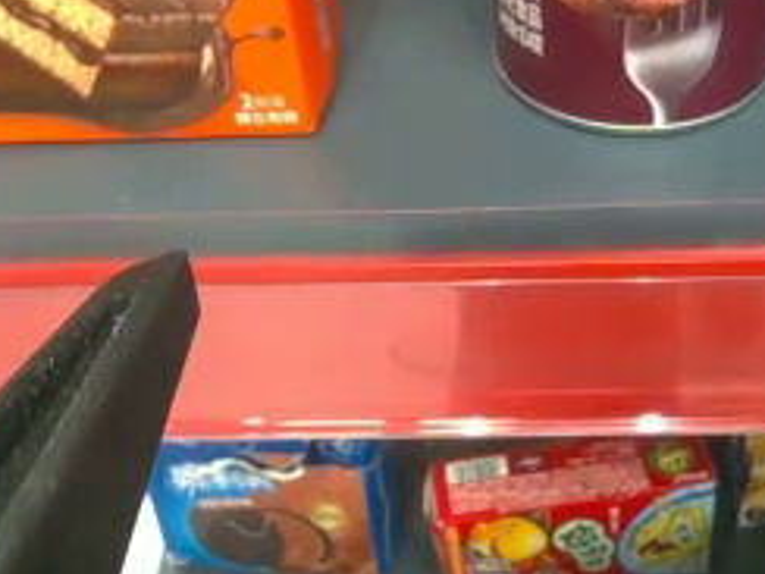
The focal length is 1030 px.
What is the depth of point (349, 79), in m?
0.24
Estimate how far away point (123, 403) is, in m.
0.10
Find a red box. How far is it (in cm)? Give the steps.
Pixel: (556, 515)
Opposite edges: (438, 529), (713, 500)
Apparent size = √((713 − 438)² + (529 − 500)²) = 277 px
Physical size ≈ 14.7 cm
Distance from the camera = focal length × physical size ÷ apparent size = 1030 × 14.7 ÷ 277 = 54.7 cm
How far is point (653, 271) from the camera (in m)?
0.20
